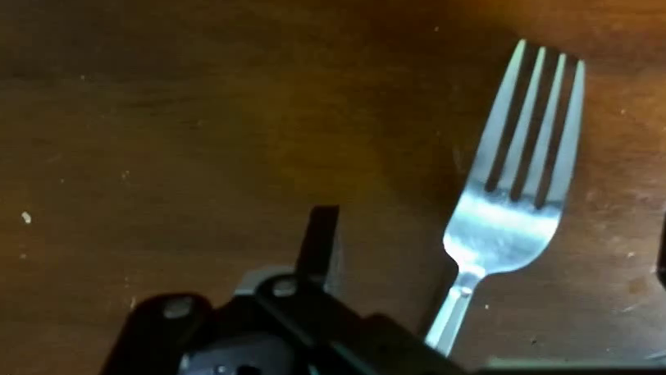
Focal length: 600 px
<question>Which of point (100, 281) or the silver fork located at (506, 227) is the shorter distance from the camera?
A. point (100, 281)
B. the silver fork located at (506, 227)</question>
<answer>B.</answer>
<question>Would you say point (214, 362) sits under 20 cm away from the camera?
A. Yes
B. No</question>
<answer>A.</answer>
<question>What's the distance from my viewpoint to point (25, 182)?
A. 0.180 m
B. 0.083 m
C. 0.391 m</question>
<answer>A.</answer>
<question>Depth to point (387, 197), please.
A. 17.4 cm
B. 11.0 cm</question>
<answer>A.</answer>
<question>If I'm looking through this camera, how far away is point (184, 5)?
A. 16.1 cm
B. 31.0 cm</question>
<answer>A.</answer>
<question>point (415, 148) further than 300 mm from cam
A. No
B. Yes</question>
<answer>A.</answer>
